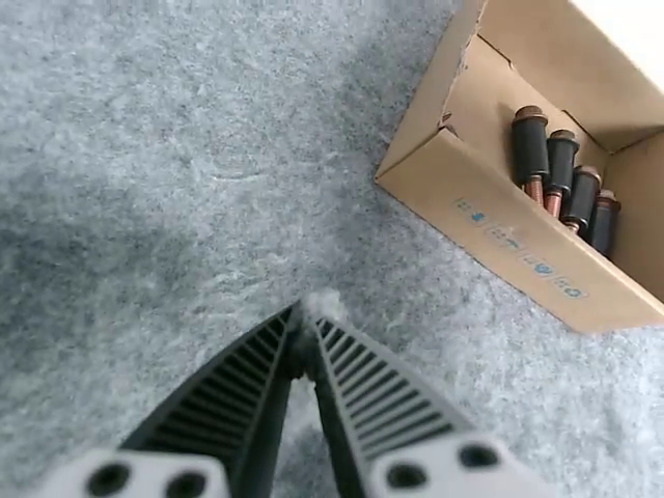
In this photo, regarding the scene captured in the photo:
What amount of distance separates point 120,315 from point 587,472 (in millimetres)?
230

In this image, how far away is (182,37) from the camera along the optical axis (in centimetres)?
19.9

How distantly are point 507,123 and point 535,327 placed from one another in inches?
4.97

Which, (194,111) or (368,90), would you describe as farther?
(368,90)

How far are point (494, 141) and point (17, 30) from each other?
239mm

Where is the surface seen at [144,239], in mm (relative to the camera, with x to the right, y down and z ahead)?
(-66, -3, 168)

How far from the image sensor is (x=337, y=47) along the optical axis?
9.50 inches

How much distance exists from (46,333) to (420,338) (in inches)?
5.69

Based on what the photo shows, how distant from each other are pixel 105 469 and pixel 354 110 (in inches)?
7.78

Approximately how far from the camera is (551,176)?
0.895 feet

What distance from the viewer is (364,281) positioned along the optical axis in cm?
20.6

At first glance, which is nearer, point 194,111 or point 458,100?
point 194,111

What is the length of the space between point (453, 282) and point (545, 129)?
125 mm

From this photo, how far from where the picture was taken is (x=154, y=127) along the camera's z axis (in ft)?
0.597

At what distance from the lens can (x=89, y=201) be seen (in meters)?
0.163

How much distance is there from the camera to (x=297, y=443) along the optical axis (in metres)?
0.171

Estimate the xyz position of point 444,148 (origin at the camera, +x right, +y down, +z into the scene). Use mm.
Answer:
(46, -40, 191)

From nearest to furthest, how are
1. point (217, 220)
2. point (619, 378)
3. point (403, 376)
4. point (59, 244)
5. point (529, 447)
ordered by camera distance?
point (403, 376) → point (59, 244) → point (217, 220) → point (529, 447) → point (619, 378)

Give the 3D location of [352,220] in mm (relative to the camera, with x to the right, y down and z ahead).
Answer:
(10, -13, 213)

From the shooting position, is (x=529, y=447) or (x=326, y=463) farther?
(x=529, y=447)

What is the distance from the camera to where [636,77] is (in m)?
0.284

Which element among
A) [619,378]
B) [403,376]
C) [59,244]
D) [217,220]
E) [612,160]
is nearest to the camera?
[403,376]

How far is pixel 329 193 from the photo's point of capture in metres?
0.212
